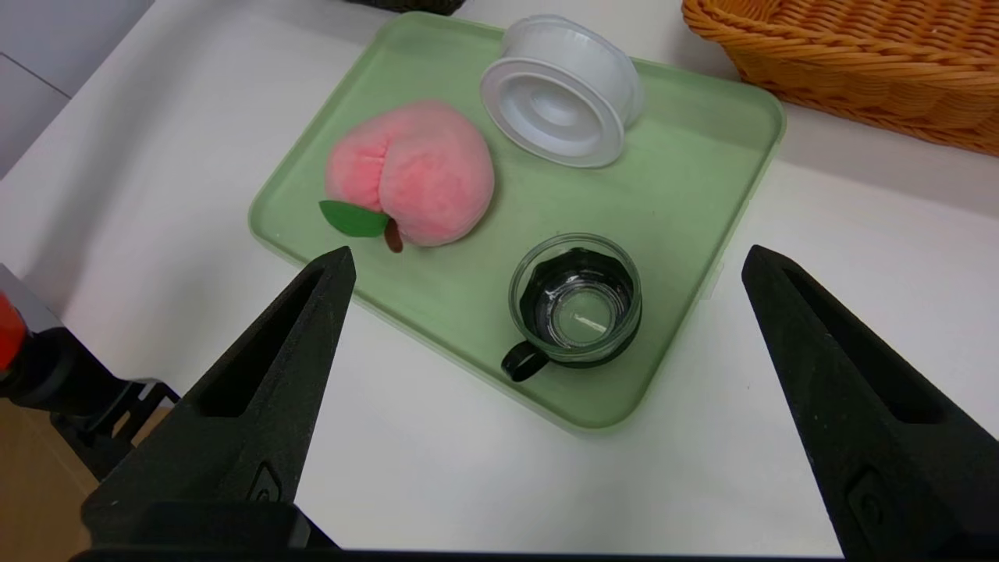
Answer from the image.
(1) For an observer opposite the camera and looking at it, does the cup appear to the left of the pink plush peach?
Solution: Yes.
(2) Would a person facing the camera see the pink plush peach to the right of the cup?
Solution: Yes.
